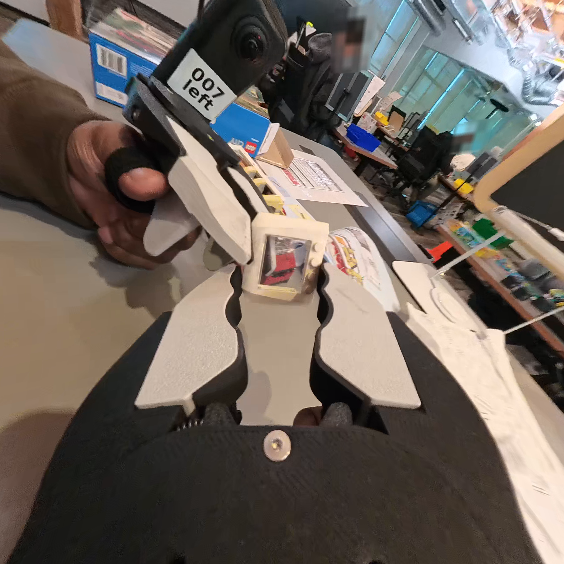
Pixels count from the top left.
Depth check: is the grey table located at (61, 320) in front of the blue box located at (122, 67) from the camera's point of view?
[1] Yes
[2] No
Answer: [1]
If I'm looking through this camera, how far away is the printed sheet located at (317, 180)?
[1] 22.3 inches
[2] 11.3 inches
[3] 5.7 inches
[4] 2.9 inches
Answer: [1]
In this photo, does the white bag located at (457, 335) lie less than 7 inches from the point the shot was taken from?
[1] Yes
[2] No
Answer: [2]
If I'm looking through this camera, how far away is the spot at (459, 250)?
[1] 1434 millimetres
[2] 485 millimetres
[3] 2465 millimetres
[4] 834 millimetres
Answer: [1]
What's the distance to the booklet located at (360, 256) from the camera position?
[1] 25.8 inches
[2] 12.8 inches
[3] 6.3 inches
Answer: [2]
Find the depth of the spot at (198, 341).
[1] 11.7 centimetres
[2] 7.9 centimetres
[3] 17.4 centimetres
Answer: [2]
